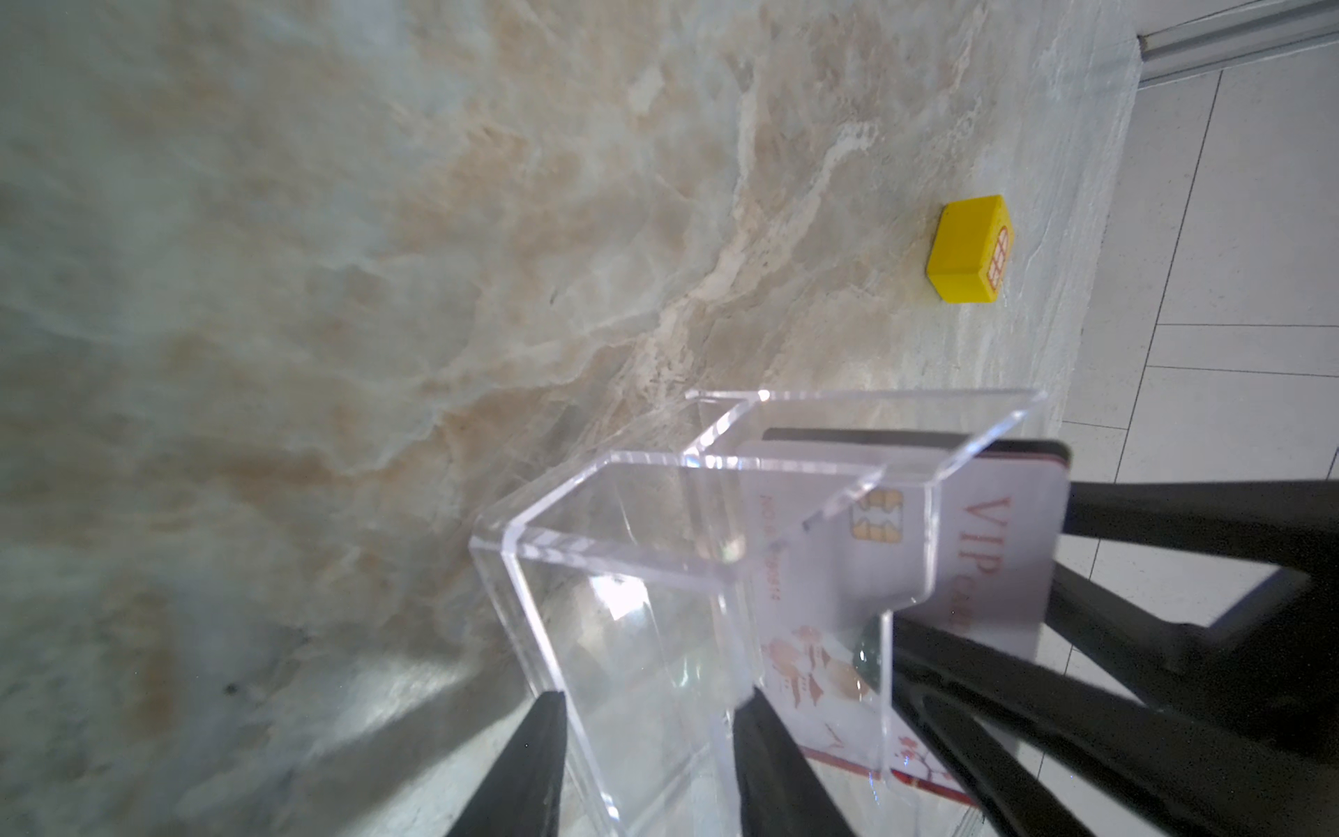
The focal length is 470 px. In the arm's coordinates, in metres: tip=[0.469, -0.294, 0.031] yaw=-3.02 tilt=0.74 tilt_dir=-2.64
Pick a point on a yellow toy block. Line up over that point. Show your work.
Yellow toy block: at (973, 239)
Where the gripper would land: (588, 664)
Gap right in the picture ≈ 0.181 m
Gap up in the picture ≈ 0.105 m
Picture right, in the arm's axes = (cos(yaw), sin(yaw)) = (cos(-3.02), sin(-3.02)) = (-0.993, -0.121)
Picture up, in the arm's axes = (-sin(yaw), cos(yaw)) = (0.121, -0.993)
Move = gap right × picture right + gap up × picture up = 0.181 × (-0.993, -0.121) + 0.105 × (0.121, -0.993) = (-0.167, -0.126) m
Target = tip + move = (0.469, -0.294) + (-0.167, -0.126) = (0.302, -0.420) m
Length of the move = √((-0.167)² + (-0.126)²) = 0.209 m
Already lined up (within 0.02 m)? 0.209 ≥ 0.02, so no
